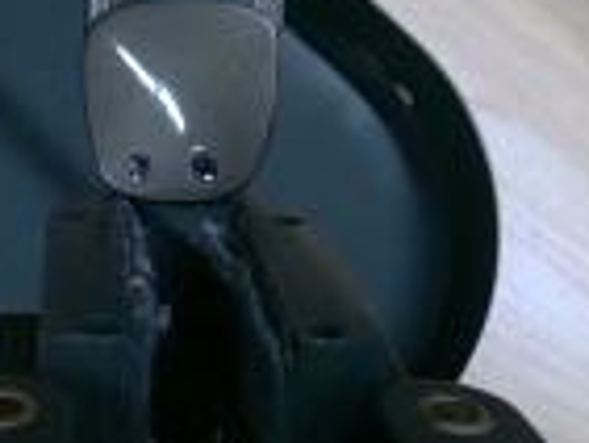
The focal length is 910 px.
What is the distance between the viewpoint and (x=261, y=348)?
8.5 cm

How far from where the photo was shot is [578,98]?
12.66 inches

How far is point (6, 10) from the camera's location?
0.899 feet

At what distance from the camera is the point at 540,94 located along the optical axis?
318 millimetres

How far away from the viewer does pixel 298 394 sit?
7.9 centimetres

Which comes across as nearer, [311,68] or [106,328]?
[106,328]

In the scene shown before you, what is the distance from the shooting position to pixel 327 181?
0.976ft

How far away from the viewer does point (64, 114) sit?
27.7 cm

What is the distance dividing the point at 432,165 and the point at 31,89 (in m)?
0.13

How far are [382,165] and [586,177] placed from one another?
0.222 feet

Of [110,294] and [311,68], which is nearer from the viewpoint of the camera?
[110,294]

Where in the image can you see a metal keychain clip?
(181,52)

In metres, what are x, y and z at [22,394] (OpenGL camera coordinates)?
(-0.022, -0.014, -0.072)

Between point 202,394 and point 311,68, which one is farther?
point 311,68

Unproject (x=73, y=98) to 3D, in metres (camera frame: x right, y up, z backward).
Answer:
(-0.069, 0.039, -0.278)

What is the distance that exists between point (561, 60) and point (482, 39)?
2.7 centimetres

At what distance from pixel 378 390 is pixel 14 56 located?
0.23 metres

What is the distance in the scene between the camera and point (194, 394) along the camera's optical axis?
0.317ft
